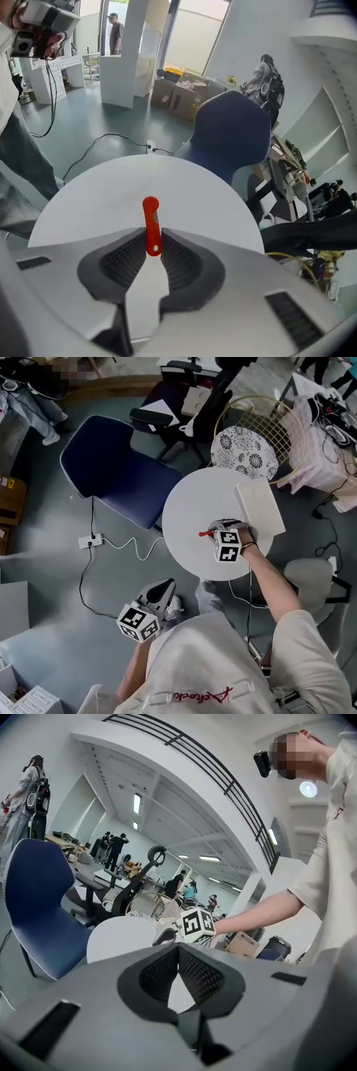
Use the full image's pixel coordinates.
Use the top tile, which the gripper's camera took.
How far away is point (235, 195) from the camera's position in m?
0.299

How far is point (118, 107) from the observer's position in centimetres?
138.5

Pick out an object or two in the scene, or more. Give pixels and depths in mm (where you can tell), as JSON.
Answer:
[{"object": "round white table", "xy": [143, 176], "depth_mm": 224}, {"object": "utility knife", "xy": [152, 223]}]

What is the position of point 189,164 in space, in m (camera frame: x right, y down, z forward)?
(0.028, -0.035, 0.291)

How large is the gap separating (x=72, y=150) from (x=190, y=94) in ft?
5.949

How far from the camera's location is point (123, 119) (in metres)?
1.291

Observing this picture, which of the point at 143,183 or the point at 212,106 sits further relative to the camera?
the point at 212,106

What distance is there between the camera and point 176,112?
69.91 inches

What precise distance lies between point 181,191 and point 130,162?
13.1 centimetres

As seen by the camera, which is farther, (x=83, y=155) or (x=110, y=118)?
(x=110, y=118)

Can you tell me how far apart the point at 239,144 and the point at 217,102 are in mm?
263

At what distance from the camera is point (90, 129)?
3.348 feet

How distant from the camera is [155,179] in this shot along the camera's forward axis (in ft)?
0.764

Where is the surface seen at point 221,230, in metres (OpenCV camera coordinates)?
(0.096, 0.111, 0.229)

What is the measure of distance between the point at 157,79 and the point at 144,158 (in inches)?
84.09

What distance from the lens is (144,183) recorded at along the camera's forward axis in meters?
0.217

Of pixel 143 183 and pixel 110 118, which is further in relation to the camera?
pixel 110 118

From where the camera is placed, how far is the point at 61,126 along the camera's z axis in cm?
85.6
